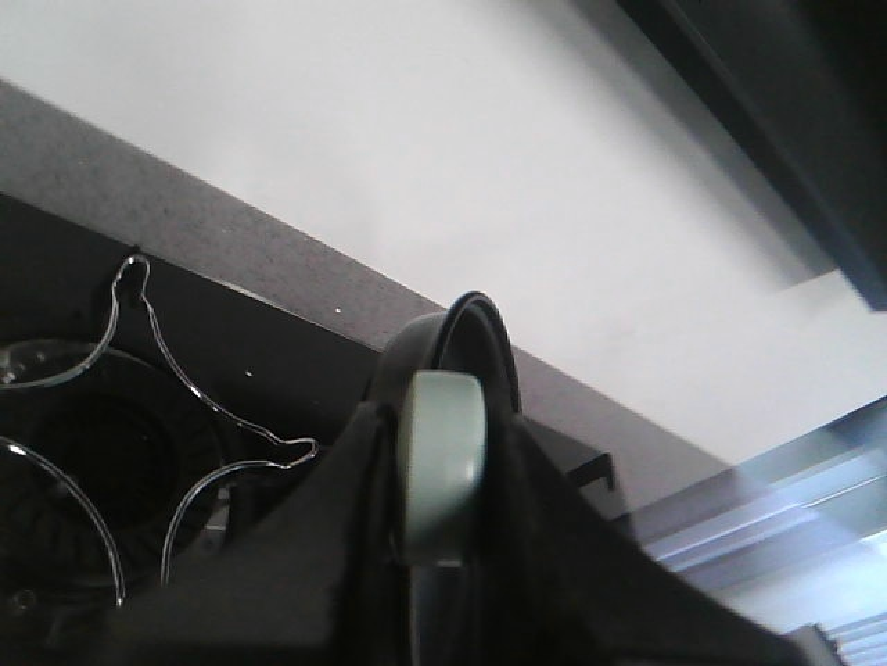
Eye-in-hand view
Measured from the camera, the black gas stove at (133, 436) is 337 mm away.
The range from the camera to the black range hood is 471 mm.
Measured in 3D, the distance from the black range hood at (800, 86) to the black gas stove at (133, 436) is 471 mm.
